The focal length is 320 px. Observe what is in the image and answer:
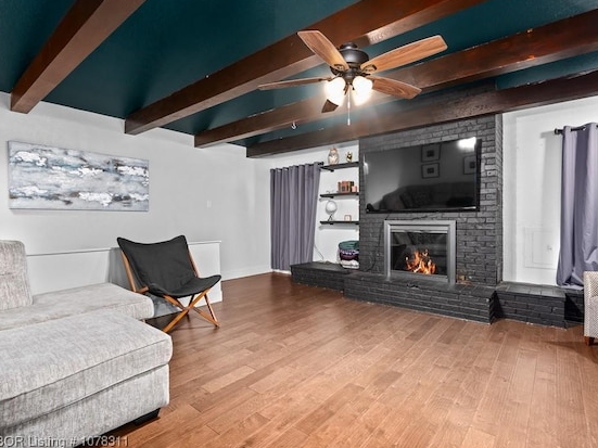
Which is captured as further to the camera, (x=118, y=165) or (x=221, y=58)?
(x=118, y=165)

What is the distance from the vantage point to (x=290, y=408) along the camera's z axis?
184 cm

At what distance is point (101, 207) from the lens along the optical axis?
418 cm

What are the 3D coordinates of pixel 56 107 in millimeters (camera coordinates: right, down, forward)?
(-2834, -1362, 3855)

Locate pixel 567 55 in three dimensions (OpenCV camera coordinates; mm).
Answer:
(1893, -1187, 2212)

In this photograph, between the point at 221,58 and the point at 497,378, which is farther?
the point at 221,58

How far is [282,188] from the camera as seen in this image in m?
6.07

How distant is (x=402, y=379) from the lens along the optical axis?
215cm

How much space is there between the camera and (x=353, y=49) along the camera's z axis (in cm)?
203

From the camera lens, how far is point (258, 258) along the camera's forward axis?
6308mm

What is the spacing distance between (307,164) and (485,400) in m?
4.49

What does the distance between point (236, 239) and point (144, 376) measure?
166 inches

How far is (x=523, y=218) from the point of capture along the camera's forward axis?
145 inches

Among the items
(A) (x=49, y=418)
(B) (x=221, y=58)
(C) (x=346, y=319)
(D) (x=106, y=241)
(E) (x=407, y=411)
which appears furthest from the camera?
(D) (x=106, y=241)

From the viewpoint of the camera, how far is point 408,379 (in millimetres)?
2147

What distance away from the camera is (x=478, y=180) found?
3589mm

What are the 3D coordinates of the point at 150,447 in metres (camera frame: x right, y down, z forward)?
(-0.71, 1.07, 1.56)

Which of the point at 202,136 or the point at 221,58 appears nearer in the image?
the point at 221,58

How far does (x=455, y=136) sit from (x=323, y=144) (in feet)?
6.08

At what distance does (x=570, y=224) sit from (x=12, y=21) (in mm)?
5159

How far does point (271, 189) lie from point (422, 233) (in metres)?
3.17

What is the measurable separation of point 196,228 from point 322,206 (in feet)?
7.03

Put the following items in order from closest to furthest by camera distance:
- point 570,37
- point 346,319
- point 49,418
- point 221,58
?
point 49,418 < point 570,37 < point 221,58 < point 346,319
